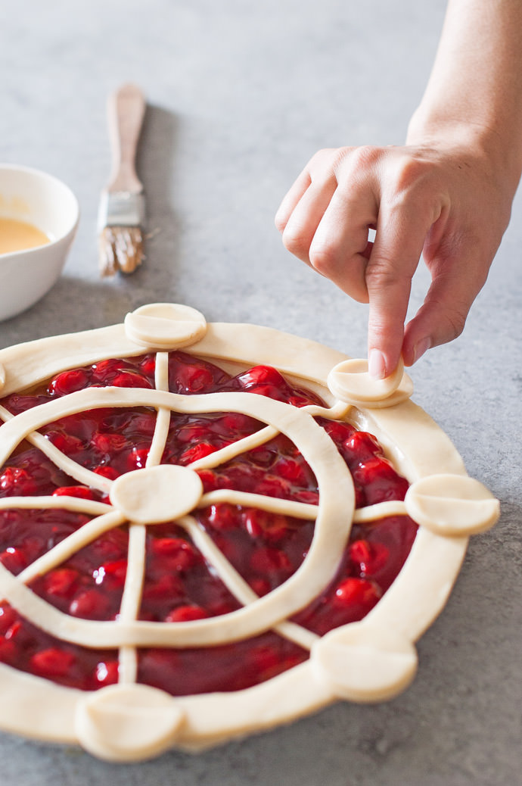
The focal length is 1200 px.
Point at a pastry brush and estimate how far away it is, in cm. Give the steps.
Pixel: (122, 186)
Endpoints: (113, 274), (128, 84)
Size in the image = sqrt((128 - 113)**2 + (274 - 84)**2) = 191 px
Actual size ~ 13.5 cm
Depth = focal length * actual size / size in the image = 1200 * 13.5 / 191 = 84.8 cm
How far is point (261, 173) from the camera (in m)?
0.944
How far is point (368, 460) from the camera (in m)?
0.594
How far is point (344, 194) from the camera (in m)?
0.598
